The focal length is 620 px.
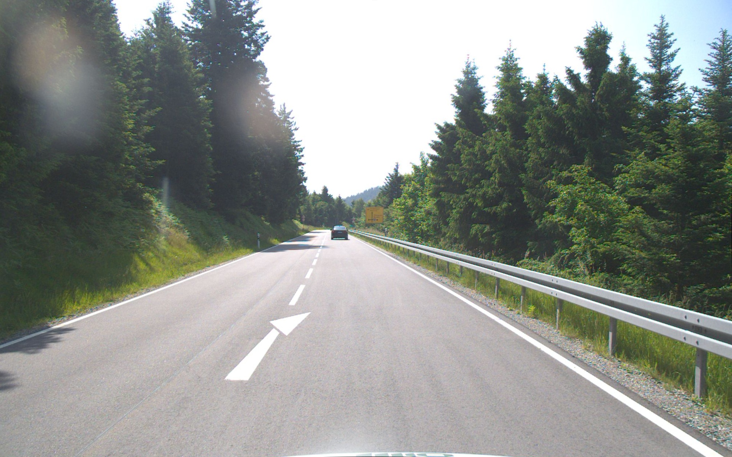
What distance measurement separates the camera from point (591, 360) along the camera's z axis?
7.32m

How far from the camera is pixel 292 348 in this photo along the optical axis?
25.5 feet

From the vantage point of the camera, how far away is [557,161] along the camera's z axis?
3071cm

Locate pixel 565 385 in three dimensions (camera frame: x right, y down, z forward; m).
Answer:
(1.91, 1.51, 6.07)

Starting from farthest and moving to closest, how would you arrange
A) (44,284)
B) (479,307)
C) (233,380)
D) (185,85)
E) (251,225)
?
(251,225) > (185,85) > (44,284) > (479,307) > (233,380)

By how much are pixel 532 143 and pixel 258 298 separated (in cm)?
2228

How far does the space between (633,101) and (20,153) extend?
26115 mm

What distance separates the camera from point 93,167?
64.3ft

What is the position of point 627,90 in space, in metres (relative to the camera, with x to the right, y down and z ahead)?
(12.75, -6.39, 30.72)

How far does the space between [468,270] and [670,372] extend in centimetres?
1012

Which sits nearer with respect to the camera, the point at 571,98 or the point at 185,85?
the point at 571,98

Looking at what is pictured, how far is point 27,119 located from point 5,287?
5.59 meters

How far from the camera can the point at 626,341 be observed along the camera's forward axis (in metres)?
7.72

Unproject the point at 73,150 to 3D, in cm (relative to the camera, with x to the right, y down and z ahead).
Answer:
(-936, -223, 1932)

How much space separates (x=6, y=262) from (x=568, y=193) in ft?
67.9

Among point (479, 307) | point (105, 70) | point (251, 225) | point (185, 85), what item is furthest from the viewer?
point (251, 225)

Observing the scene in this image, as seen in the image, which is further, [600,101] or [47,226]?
[600,101]

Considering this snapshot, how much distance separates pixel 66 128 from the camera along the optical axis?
669 inches

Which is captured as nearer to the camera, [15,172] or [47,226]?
[15,172]

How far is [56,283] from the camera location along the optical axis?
1437cm

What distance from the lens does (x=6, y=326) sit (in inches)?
392

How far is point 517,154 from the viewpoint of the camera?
34258 millimetres

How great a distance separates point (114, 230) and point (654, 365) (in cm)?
1921
